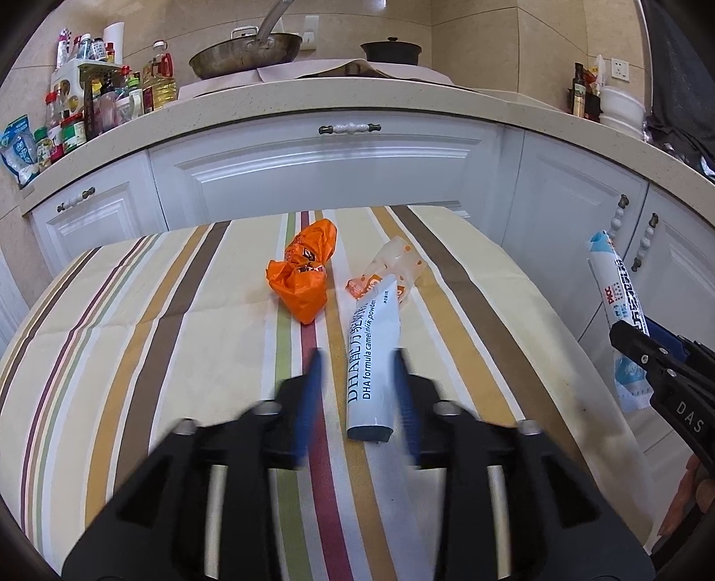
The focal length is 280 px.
pixel (264, 311) distance to camera: 234 millimetres
nearer the camera, the crumpled orange wrapper at pixel (304, 272) or the speckled counter at pixel (357, 101): The crumpled orange wrapper
viewer distance to pixel (187, 239): 359 millimetres
